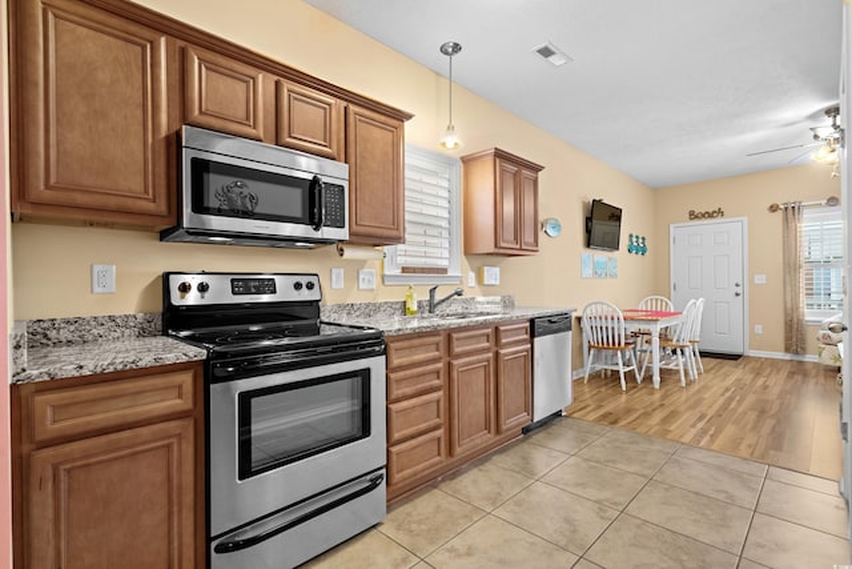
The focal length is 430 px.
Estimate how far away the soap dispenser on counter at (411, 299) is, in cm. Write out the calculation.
Edge pixels: (410, 285), (410, 316)
Real size ≈ 21.0 cm
Size in pixels = 316 − 285 = 31 px
Distance from the camera = focal length × real size ÷ size in pixels = 430 × 21.0 ÷ 31 = 291.3 cm
